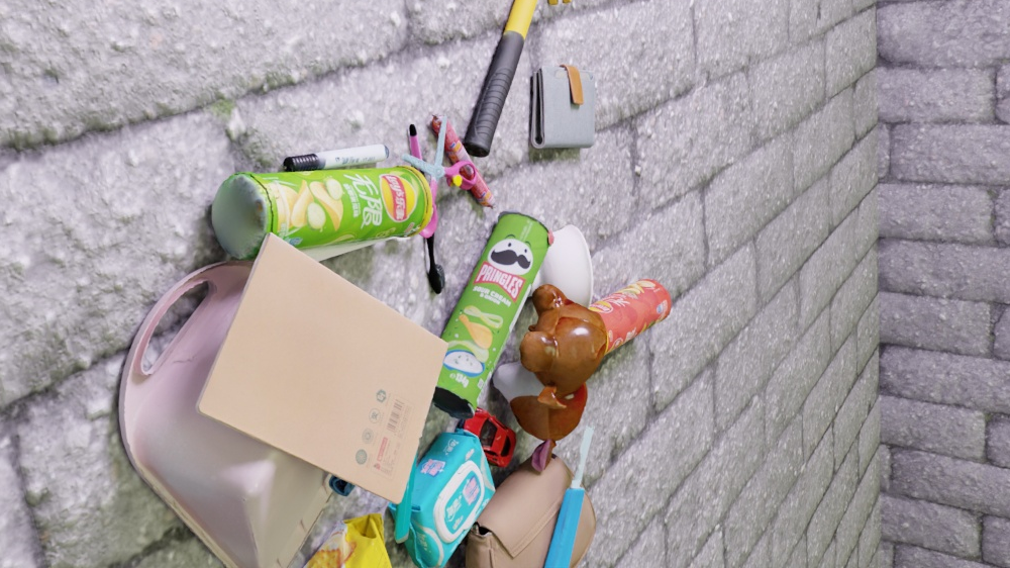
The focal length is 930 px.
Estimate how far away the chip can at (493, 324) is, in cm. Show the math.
Edge pixels: (529, 215), (439, 409)
Real size parallel to the image plane ≈ 23.8 cm
Size in the image = √((529 − 439)² + (409 − 215)²) = 214 px
Distance = focal length × real size ÷ size in the image = 930 × 23.8 ÷ 214 = 103.4 cm
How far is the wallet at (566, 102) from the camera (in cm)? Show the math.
Edge pixels: (562, 65), (562, 149)
Real size parallel to the image plane ≈ 10.6 cm
Size in the image = 149 − 65 = 84 px
Distance = focal length × real size ÷ size in the image = 930 × 10.6 ÷ 84 = 117.4 cm
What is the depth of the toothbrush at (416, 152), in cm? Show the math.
Edge pixels: (414, 124), (438, 293)
Real size parallel to the image plane ≈ 18.2 cm
Size in the image = √((438 − 414)² + (293 − 124)²) = 171 px
Distance = focal length × real size ÷ size in the image = 930 × 18.2 ÷ 171 = 99.0 cm
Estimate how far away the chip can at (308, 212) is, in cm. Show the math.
Edge pixels: (210, 219), (432, 209)
Real size parallel to the image plane ≈ 19.7 cm
Size in the image = √((432 − 210)² + (219 − 209)²) = 222 px
Distance = focal length × real size ÷ size in the image = 930 × 19.7 ÷ 222 = 82.5 cm
